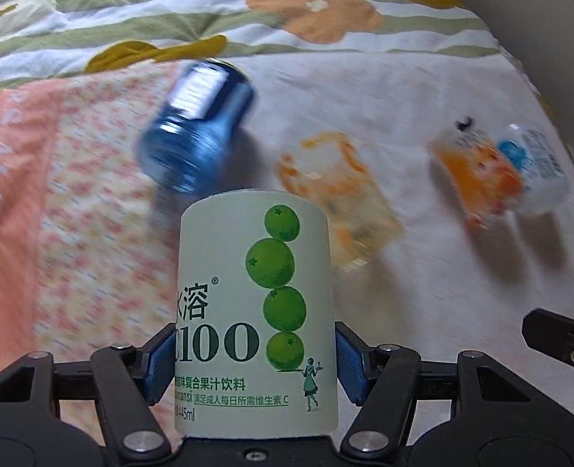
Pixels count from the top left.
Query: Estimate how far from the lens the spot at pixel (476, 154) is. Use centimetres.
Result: 27.5 cm
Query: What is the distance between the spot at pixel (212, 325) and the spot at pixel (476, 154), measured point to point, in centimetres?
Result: 25.7 cm
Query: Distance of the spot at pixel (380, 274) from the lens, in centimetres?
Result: 27.4 cm
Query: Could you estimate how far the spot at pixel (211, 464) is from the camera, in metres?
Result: 0.055 m
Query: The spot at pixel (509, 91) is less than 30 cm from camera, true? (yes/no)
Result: no
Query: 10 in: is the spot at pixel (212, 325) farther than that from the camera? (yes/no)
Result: no
